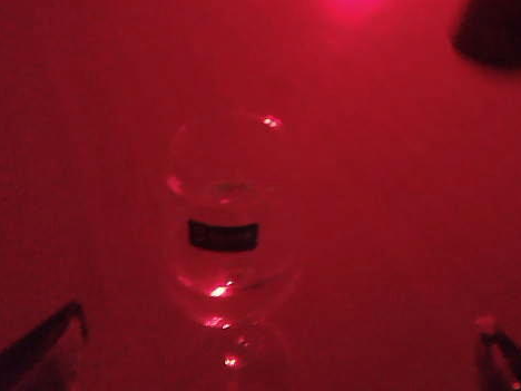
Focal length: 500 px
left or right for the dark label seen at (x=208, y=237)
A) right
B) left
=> B)
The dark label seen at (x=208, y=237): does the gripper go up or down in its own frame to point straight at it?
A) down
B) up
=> A)
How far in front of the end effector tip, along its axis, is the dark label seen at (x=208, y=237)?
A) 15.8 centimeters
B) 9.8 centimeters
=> B)
